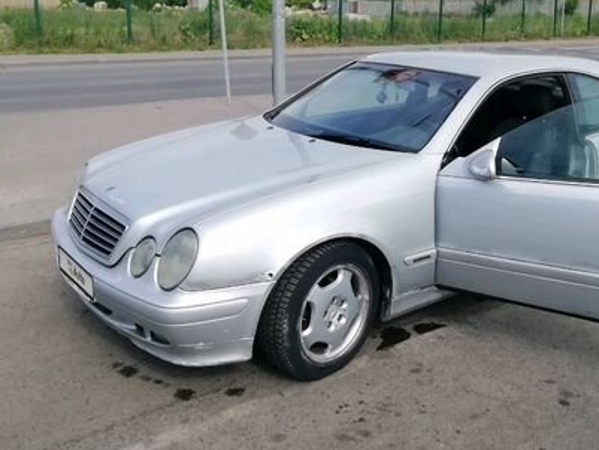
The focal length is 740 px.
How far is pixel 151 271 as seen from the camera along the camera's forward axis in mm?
3148

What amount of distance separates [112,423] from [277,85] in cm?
534

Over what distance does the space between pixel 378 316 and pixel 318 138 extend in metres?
1.03

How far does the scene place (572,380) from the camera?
3445 mm

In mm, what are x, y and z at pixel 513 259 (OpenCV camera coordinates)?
(1007, 162, 3430)

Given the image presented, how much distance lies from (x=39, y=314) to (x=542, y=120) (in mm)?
2886

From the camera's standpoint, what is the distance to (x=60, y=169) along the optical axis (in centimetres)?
713

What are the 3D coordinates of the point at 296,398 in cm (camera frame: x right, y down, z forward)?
(-1, 76, 330)

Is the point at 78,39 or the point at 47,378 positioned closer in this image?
the point at 47,378

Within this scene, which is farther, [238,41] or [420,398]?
[238,41]

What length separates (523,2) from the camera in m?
31.9

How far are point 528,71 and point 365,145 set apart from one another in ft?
3.50

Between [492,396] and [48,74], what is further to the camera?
[48,74]

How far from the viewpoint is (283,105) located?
15.8ft

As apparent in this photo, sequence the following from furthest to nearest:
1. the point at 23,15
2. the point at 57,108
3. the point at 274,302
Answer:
the point at 23,15
the point at 57,108
the point at 274,302

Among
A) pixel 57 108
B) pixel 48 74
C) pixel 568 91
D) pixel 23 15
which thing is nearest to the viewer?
pixel 568 91

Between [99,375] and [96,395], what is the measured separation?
172mm

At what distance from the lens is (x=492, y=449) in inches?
116

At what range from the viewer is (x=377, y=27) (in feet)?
90.5

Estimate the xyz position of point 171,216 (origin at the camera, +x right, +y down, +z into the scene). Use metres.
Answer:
(-0.55, -0.04, 3.23)

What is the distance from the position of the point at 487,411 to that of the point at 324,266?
37.0 inches

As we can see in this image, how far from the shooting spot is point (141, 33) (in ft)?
76.6

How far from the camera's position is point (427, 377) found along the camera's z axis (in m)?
3.47
